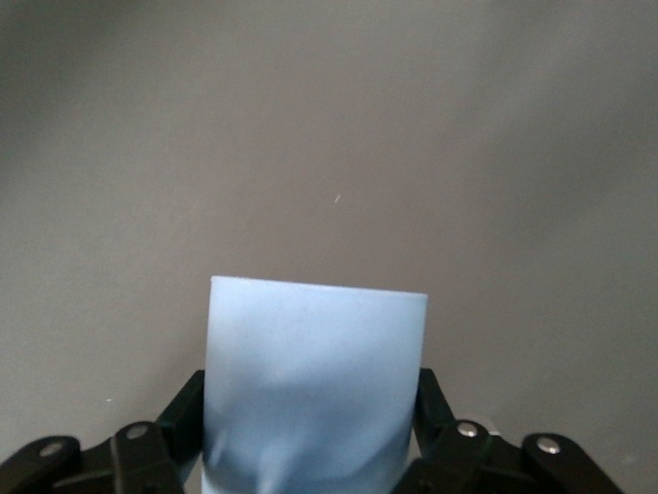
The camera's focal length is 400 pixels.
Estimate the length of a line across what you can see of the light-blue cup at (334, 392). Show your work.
Physical size ≈ 6.9 cm
Edges: (206, 384), (413, 398)
Size in the image = √((413 - 206)² + (398 - 384)²) = 207 px
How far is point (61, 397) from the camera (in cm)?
54.6
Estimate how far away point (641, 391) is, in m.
0.496
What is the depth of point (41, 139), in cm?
45.7
